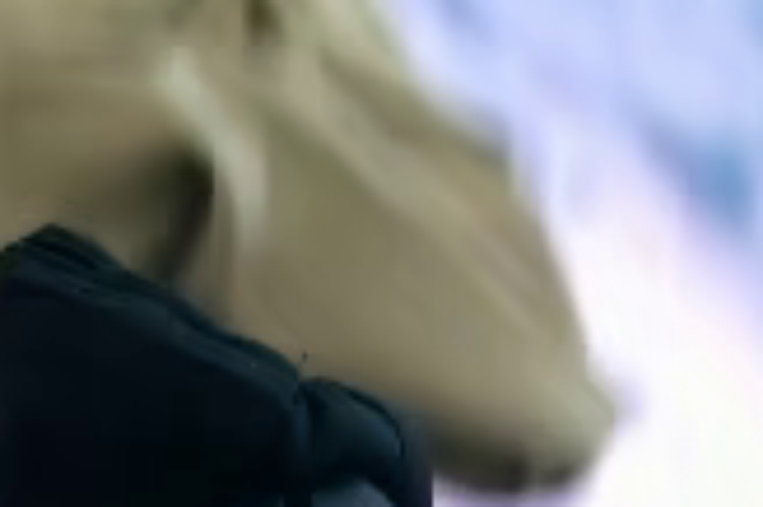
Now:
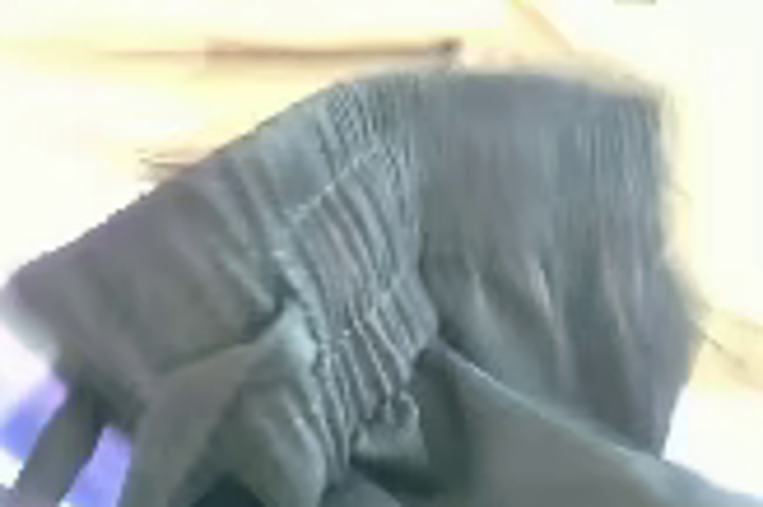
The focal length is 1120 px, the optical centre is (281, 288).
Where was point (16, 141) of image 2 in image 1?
out of view
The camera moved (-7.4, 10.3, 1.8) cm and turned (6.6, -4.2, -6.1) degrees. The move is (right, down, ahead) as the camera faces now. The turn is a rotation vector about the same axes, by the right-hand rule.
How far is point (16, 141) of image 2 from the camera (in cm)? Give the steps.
Same point in image 1: out of view, so can't triangulate
Depth: about 38.9 cm
